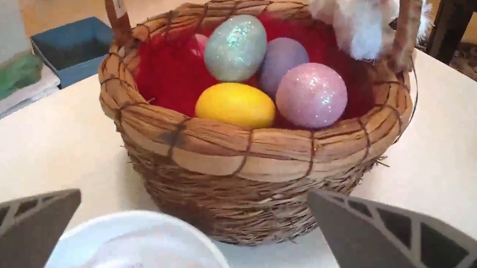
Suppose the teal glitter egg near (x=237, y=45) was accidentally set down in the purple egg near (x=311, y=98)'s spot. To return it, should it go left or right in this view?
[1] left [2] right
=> [1]
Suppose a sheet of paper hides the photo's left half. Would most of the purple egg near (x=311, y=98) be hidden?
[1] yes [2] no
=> [2]
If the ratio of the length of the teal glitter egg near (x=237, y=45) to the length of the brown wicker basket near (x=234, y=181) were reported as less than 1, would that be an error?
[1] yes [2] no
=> [2]
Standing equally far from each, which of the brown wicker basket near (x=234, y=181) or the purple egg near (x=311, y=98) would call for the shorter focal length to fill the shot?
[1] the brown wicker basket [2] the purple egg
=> [1]
